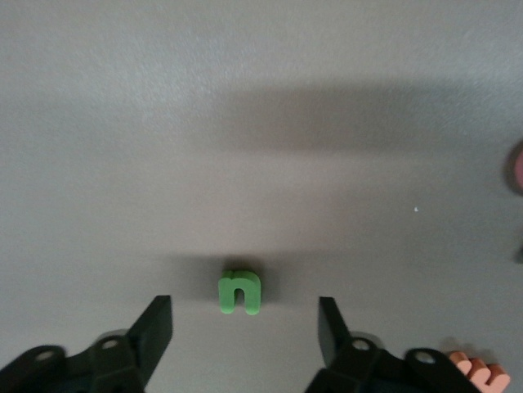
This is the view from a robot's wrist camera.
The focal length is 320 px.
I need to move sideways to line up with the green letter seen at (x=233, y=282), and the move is 0.7 centimeters left.
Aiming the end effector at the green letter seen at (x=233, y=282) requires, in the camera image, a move up.
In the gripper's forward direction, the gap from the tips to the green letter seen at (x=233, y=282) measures 1.4 centimeters.
